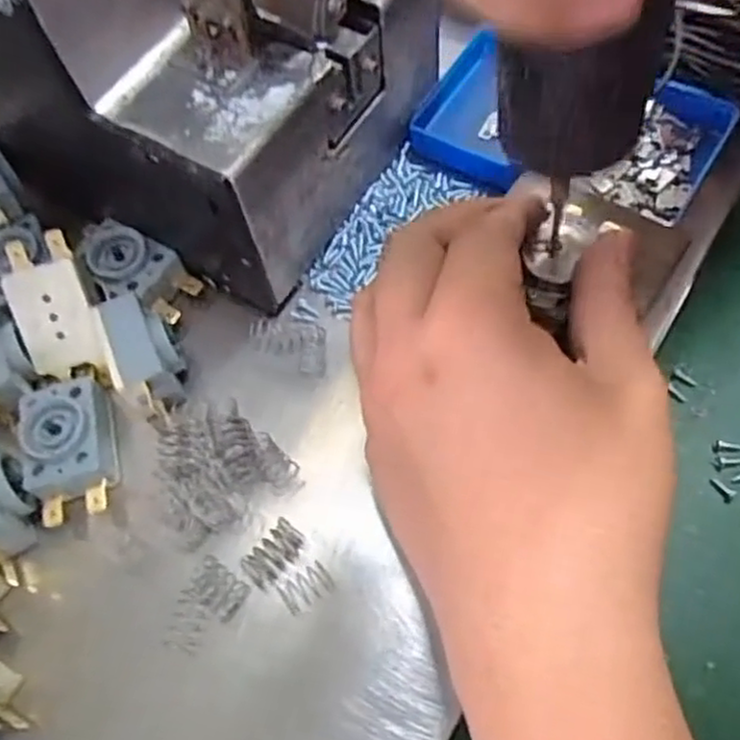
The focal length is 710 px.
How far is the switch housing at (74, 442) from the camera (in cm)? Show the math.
Endpoints: (59, 381), (59, 525)
Real span ≈ 5.0 cm
Apparent span = 525 - 381 = 144 px
Depth = focal length · real span / apparent span = 710 · 5.0 / 144 = 24.7 cm
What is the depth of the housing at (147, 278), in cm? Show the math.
Endpoints: (84, 229), (201, 294)
Real span ≈ 5.2 cm
Apparent span = √((201 - 84)² + (294 - 229)²) = 134 px
Depth = focal length · real span / apparent span = 710 · 5.2 / 134 = 27.6 cm
